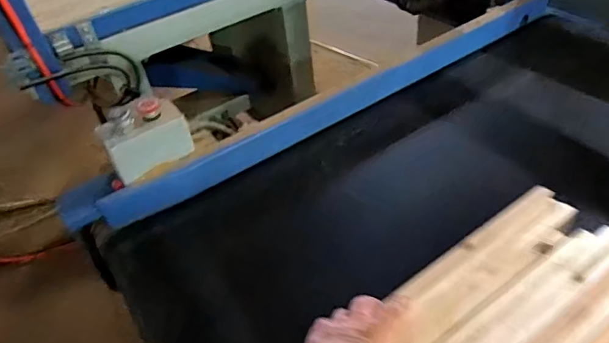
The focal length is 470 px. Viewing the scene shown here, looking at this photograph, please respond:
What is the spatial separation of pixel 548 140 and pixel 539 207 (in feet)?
0.702

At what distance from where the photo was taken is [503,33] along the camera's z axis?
42.34 inches

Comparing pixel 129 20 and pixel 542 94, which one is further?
pixel 129 20

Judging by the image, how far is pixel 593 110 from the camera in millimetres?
819

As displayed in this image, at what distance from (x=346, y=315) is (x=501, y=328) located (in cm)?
17.2

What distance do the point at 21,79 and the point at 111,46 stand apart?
263 millimetres

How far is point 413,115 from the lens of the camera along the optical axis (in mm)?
876

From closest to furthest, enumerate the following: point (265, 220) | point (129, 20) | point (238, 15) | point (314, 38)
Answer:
point (265, 220) < point (129, 20) < point (238, 15) < point (314, 38)

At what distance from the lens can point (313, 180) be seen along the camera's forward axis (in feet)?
2.594

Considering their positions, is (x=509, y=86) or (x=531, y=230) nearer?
(x=531, y=230)

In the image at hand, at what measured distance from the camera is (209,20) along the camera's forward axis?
151.1 cm

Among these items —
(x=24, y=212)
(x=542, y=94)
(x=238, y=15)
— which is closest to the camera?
(x=542, y=94)

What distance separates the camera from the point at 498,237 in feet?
1.984

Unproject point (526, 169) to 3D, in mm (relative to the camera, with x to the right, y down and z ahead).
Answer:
(365, -4, 770)

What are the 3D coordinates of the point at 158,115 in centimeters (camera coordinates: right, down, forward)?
(-23.3, -8.9, 74.7)

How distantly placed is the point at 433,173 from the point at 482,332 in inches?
12.97

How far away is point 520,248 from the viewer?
58.8 cm

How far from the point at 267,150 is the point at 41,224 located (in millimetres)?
1641

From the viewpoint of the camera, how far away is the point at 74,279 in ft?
5.578

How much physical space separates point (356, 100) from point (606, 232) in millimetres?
464

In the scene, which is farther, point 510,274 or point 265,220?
point 265,220

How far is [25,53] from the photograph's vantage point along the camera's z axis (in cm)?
115.1

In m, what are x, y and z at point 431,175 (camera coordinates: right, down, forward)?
(0.215, 0.007, 0.793)
